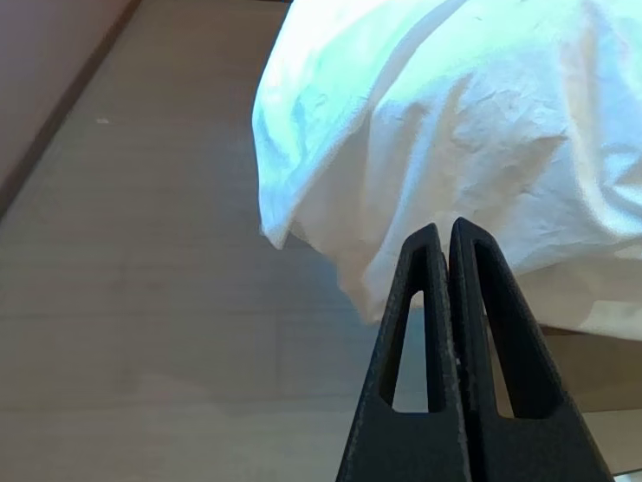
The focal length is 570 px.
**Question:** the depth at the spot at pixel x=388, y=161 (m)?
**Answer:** roughly 0.485 m

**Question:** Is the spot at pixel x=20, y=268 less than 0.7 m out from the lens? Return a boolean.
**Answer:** false

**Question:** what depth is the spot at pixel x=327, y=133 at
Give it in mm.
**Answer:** roughly 489 mm

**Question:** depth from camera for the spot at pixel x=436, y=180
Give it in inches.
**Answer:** roughly 19.0 in

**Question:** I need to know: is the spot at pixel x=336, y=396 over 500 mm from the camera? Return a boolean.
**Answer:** true

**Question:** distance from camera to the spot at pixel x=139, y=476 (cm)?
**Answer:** roughly 82.2 cm

